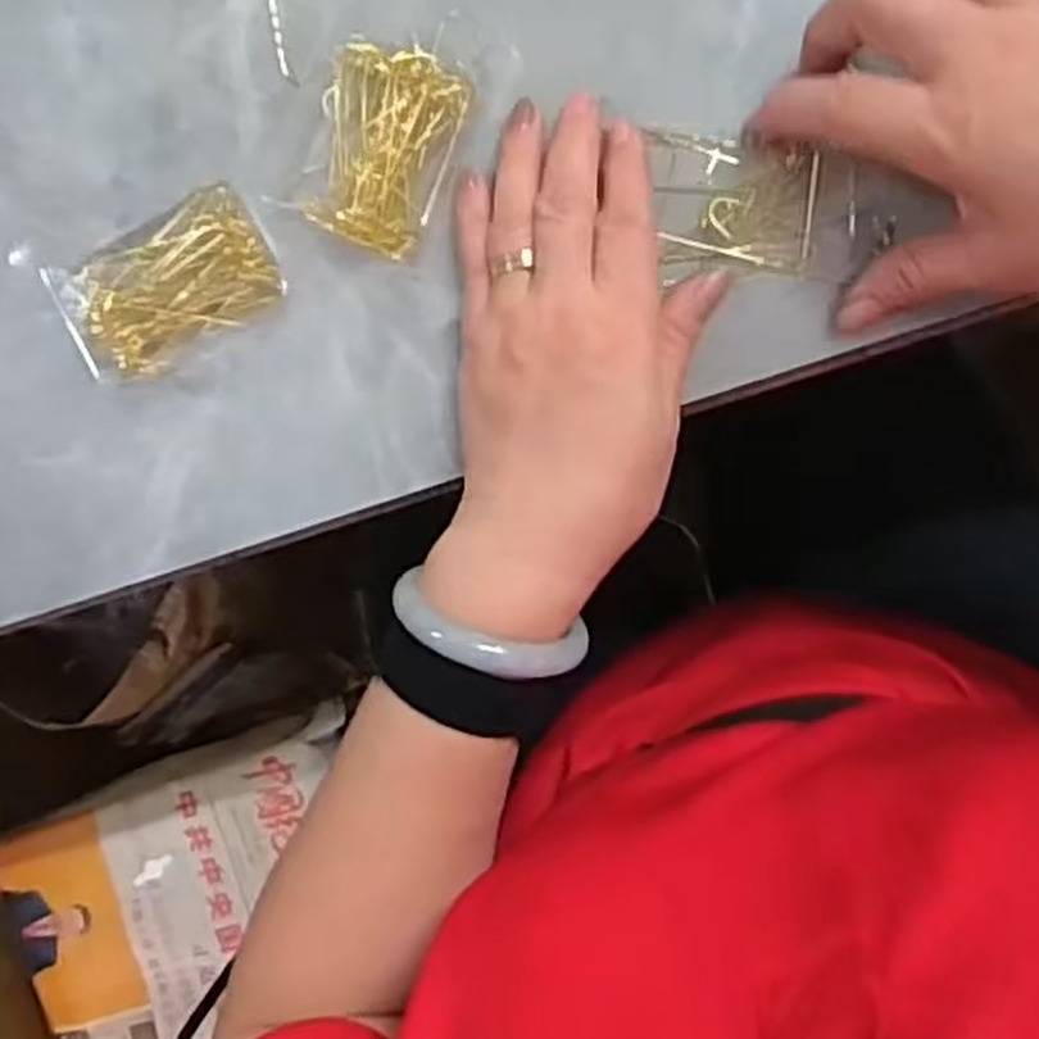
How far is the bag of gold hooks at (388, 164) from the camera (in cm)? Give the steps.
Edge pixels: (416, 46), (345, 240)
True size ≈ 7.3 cm
Apparent size = √((416 - 345)² + (240 - 46)²) = 207 px
Focal length ≈ 1020 px
Distance = focal length · true size / apparent size = 1020 · 7.3 / 207 = 36.0 cm
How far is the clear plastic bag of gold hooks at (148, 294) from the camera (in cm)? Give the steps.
Edge pixels: (71, 337), (267, 239)
True size ≈ 7.9 cm
Apparent size = √((267 - 71)² + (337 - 239)²) = 219 px
Distance = focal length · true size / apparent size = 1020 · 7.9 / 219 = 36.8 cm
